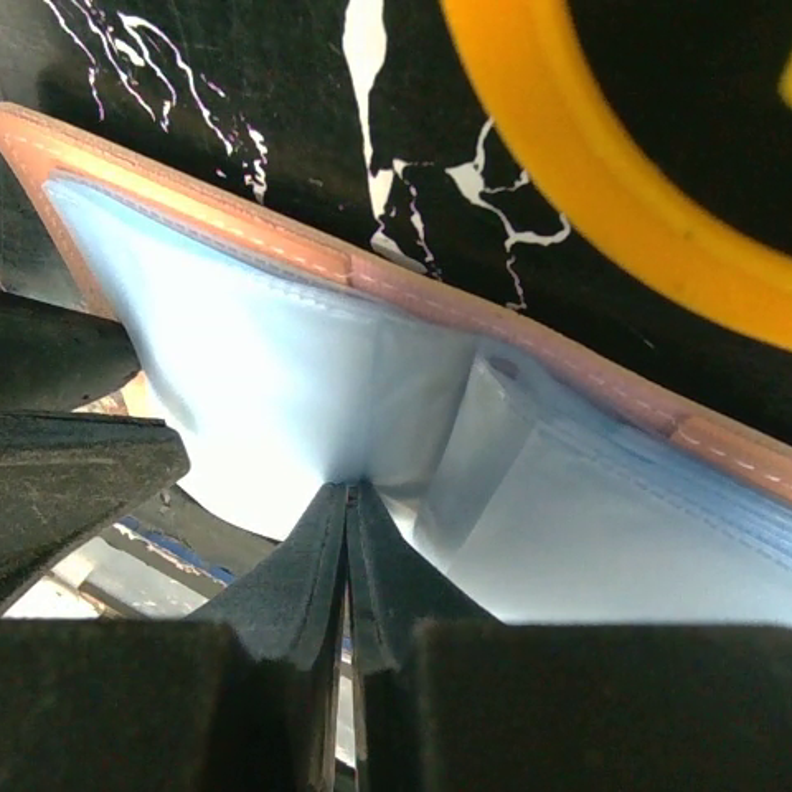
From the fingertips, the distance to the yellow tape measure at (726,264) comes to 11 centimetres.
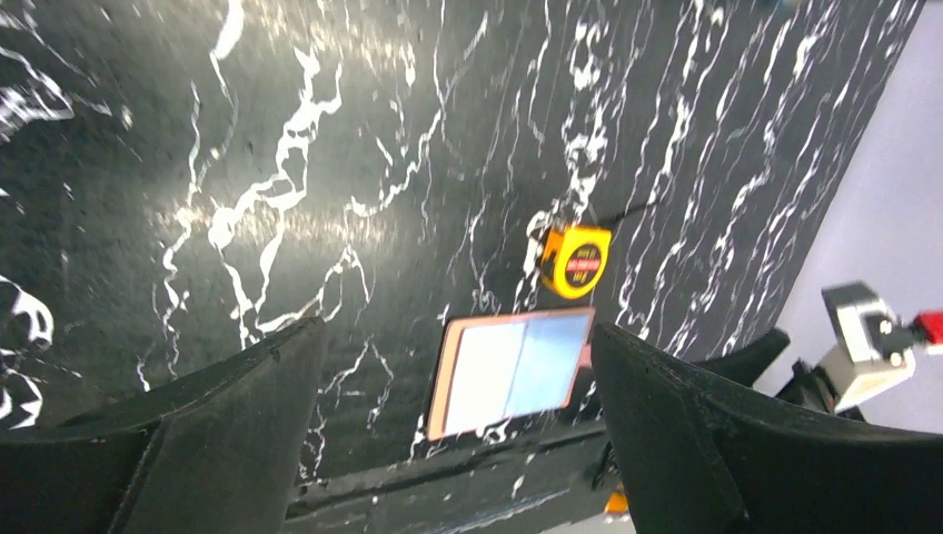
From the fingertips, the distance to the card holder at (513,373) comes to 27 centimetres.
